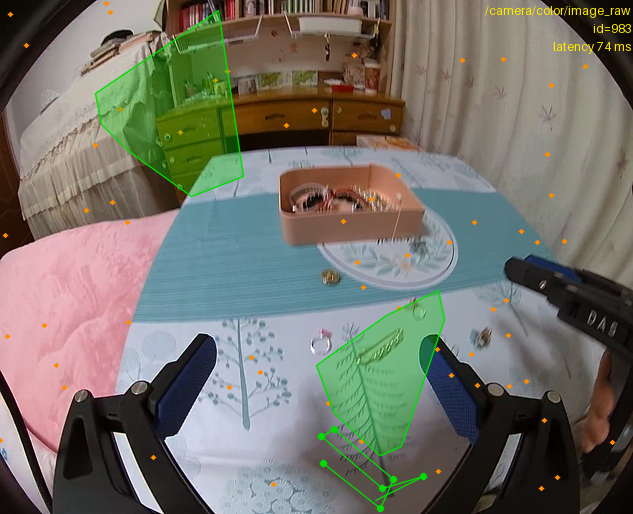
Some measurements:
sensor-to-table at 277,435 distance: 0.16 meters.
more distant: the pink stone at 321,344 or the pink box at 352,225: The pink box.
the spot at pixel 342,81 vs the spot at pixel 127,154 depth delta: 0.35 meters.
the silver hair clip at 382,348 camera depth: 0.21 meters.
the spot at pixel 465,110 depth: 0.58 meters.
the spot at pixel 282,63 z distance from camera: 1.08 meters.
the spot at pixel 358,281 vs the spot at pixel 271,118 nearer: The spot at pixel 358,281.
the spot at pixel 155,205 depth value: 1.07 meters.
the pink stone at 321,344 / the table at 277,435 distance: 0.09 meters.
